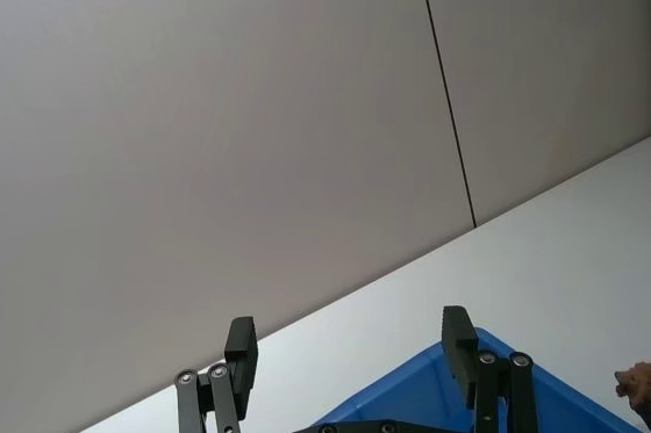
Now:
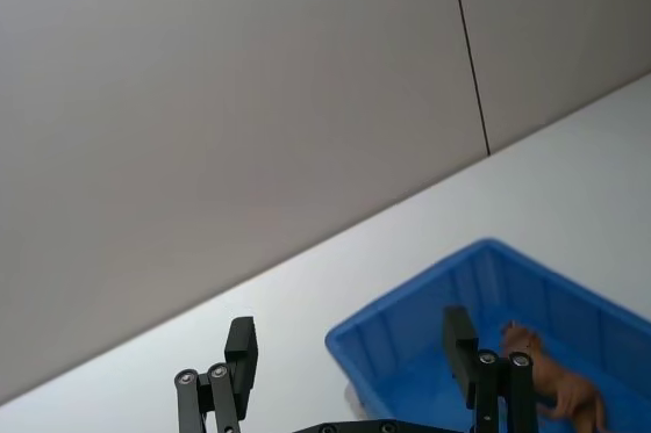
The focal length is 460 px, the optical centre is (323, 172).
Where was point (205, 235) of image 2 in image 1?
[180, 308]
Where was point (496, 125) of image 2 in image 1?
[483, 197]
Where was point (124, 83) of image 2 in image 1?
[105, 151]
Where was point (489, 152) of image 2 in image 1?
[476, 223]
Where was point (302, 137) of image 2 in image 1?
[286, 208]
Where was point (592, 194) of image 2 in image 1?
[580, 273]
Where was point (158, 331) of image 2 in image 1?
[124, 415]
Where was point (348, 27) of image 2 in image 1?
[334, 99]
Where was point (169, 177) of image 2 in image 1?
[145, 247]
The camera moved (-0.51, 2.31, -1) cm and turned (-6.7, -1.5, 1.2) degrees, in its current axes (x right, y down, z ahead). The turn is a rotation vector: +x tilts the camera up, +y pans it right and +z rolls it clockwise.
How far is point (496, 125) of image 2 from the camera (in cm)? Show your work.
In image 1: (483, 197)
Lens distortion: small
With the camera's turn undone = (483, 197) rotated by (6.7, 1.5, -1.2) degrees = (497, 140)
Disparity in y = 140 - 125 = 15 px
Pixels from centre = 140 - 172 = -32 px
Depth = (focal length * move down - pixels from centre * move ahead) / disparity = (460 * 2.31 - (-32) * (-1)) / 15 = (1062.6 - 32) / 15 = 1030.6 / 15 = 68.7 cm
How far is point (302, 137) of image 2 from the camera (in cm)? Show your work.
In image 1: (286, 208)
Lens distortion: small
With the camera's turn undone = (286, 208) rotated by (6.7, 1.5, -1.2) degrees = (298, 155)
Disparity in y = 155 - 137 = 18 px
Pixels from centre = 155 - 172 = -17 px
Depth = (focal length * move down - pixels from centre * move ahead) / disparity = (460 * 2.31 - (-17) * (-1)) / 18 = (1062.6 - 17) / 18 = 1045.6 / 18 = 58.1 cm
